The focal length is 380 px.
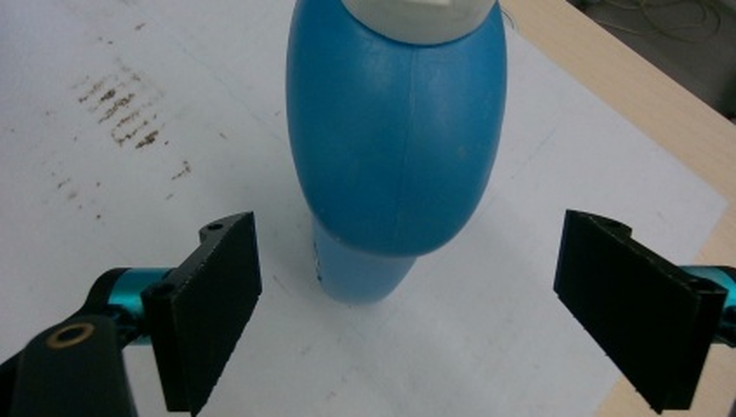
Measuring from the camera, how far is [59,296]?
0.689ft

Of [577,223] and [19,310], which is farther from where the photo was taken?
[19,310]

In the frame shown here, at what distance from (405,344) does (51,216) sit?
22.4cm

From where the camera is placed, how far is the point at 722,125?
0.311 metres

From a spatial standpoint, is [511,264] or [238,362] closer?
[238,362]

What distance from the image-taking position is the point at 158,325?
64mm

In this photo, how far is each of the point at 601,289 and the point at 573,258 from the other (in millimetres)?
11

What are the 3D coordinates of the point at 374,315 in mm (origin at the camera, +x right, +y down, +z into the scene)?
(4, 63, 223)

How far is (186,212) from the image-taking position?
232mm

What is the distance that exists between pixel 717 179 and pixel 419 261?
0.244 metres

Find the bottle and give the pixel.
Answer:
[394, 138]

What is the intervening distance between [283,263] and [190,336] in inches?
6.36

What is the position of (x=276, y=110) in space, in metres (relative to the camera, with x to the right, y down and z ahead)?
(-0.063, -0.068, 0.262)

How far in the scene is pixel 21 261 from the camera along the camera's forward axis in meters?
0.214

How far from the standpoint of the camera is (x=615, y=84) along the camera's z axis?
316mm

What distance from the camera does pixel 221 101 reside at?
0.852 feet

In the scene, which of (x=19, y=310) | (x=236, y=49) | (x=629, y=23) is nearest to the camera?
(x=19, y=310)

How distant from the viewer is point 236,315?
8.9cm
